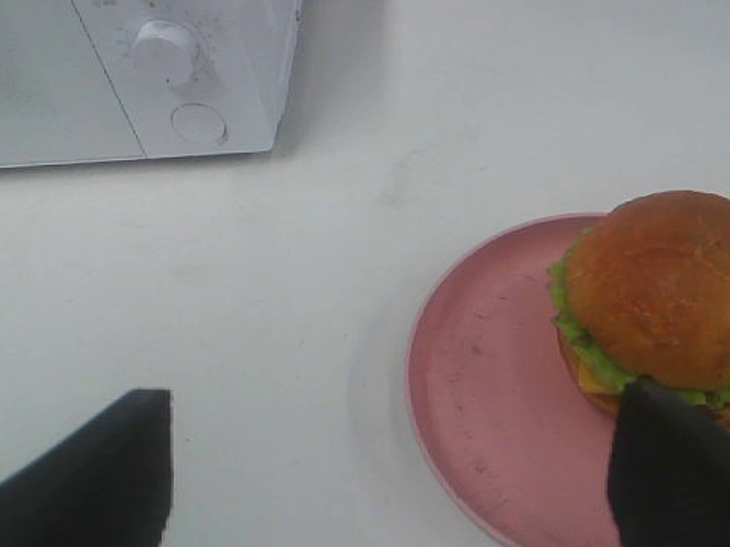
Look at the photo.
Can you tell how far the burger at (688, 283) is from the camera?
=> The camera is 0.318 m from the burger at (688, 283).
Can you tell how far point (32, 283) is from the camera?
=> The camera is 0.506 m from point (32, 283).
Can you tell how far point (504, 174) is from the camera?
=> The camera is 0.510 m from point (504, 174).
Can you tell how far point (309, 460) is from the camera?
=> The camera is 0.401 m from point (309, 460).
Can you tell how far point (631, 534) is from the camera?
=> The camera is 0.113 m from point (631, 534).
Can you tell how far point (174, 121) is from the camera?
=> The camera is 0.513 m from point (174, 121).
